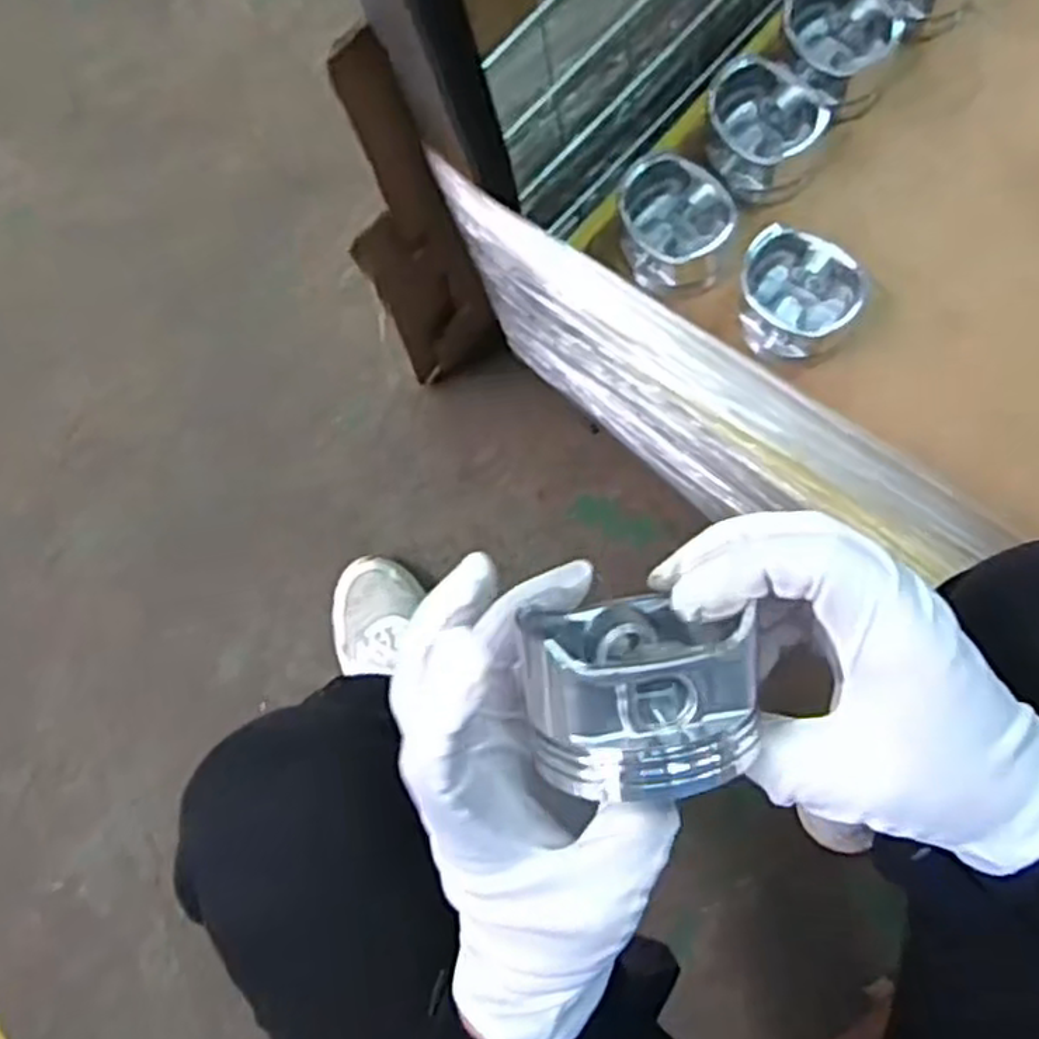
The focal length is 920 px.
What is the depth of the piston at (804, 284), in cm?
60.3
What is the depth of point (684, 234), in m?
0.588
